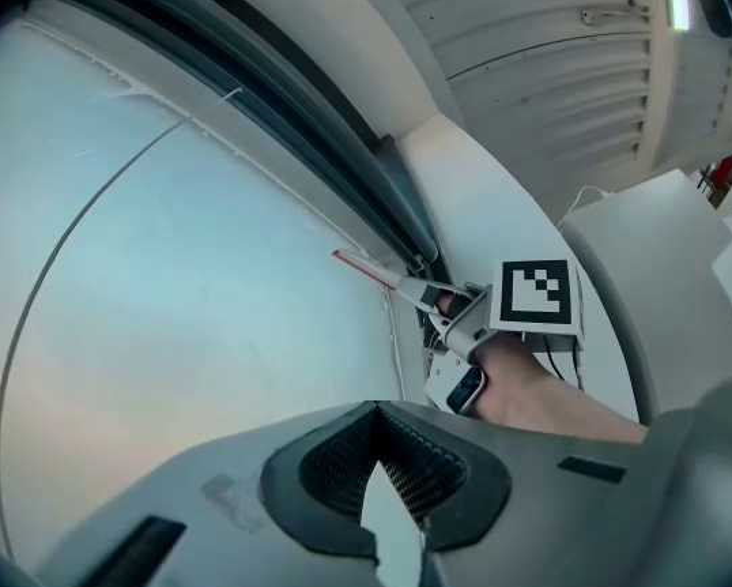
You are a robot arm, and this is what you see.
<question>How far away does the surface at (441, 324) sit from the point where this was shot? Report lengths in mm. Format: JSON</question>
<answer>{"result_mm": 188}</answer>
<question>What distance is there between the surface at (270, 339) and the surface at (206, 225)? Report lengths in mm. Format: JSON</question>
<answer>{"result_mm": 114}</answer>
<question>Estimate how far the surface at (400, 112) lies from the surface at (441, 324) in the physical scene. Report lengths in mm. Format: JSON</question>
<answer>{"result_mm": 935}</answer>
<question>How much farther than the surface at (270, 339) is the surface at (245, 172) from the camera? Report lengths in mm. Format: JSON</question>
<answer>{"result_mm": 39}</answer>
<question>the depth at the surface at (319, 268)? Report lengths in mm. Format: JSON</question>
<answer>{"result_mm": 257}</answer>
